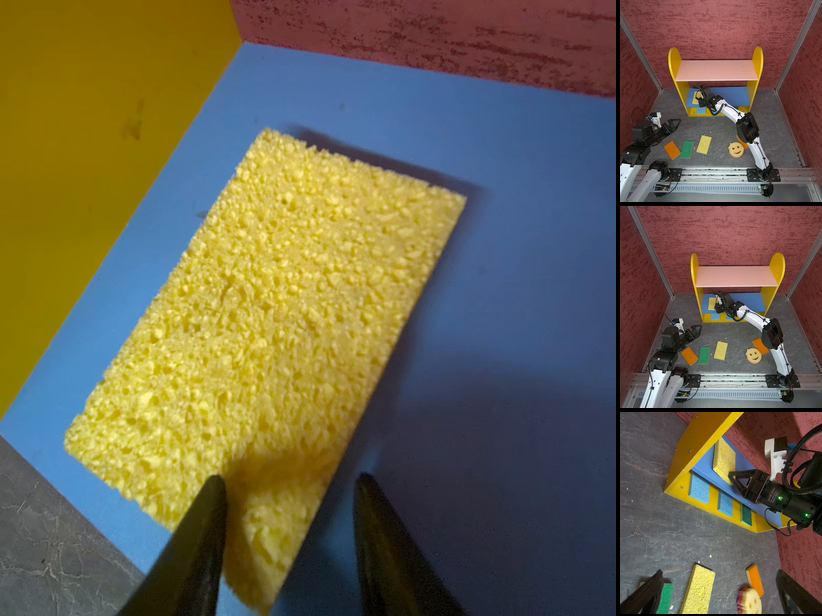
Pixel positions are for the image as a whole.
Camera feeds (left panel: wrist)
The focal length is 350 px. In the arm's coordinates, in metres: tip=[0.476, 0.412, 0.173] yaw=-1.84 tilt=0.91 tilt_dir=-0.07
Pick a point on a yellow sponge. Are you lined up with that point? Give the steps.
Yellow sponge: pixel (278, 320)
Where the gripper would land if it went straight down: (280, 497)
Gap right in the image: about 0.002 m
Gap up in the image: about 0.045 m
Image right, in the arm's axes = (cos(yaw), sin(yaw)) = (cos(-1.84), sin(-1.84)) = (-0.266, -0.964)
Image up, in the arm's axes = (-sin(yaw), cos(yaw)) = (0.964, -0.266)
Move = gap right * image right + gap up * image up = 0.002 * (-0.266, -0.964) + 0.045 * (0.964, -0.266) = (0.043, -0.014) m
New position = tip + move = (0.476, 0.412) + (0.043, -0.014) = (0.519, 0.398) m
Distance to move = sqrt(0.043^2 + (-0.014)^2) = 0.045 m
Lined up (within 0.02 m)? 0.045 >= 0.02, so no
